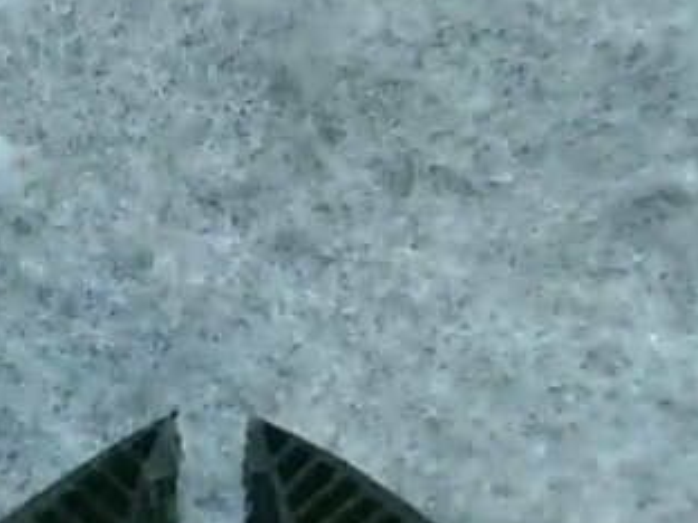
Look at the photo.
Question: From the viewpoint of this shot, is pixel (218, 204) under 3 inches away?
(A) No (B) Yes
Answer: (A)

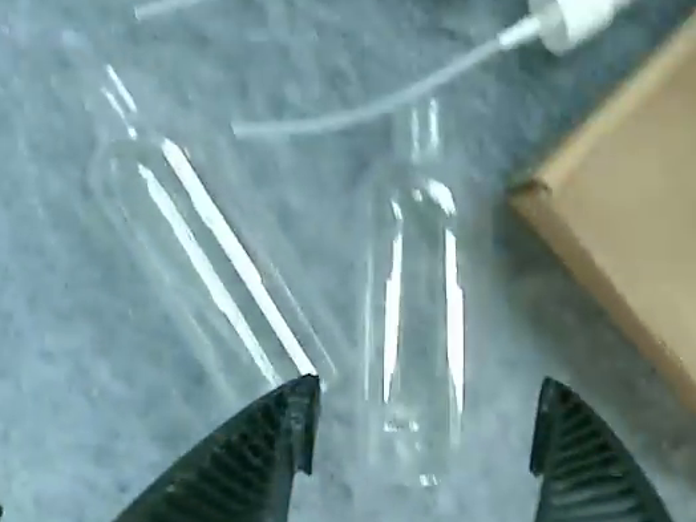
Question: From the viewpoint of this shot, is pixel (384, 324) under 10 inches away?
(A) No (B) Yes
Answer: (B)

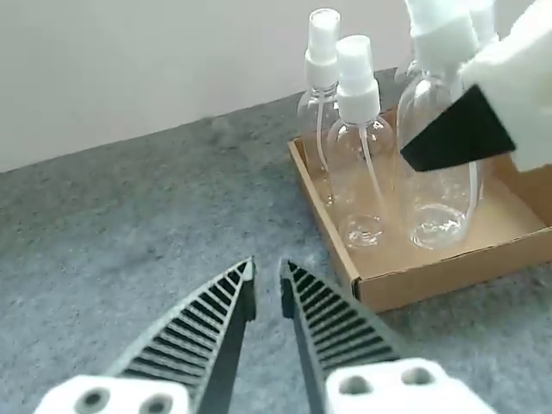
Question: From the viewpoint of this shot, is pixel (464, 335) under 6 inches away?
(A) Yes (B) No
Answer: (B)

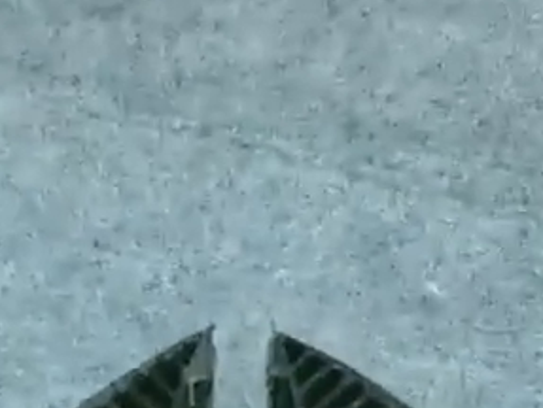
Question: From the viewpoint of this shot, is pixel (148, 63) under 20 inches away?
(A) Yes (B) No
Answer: (A)

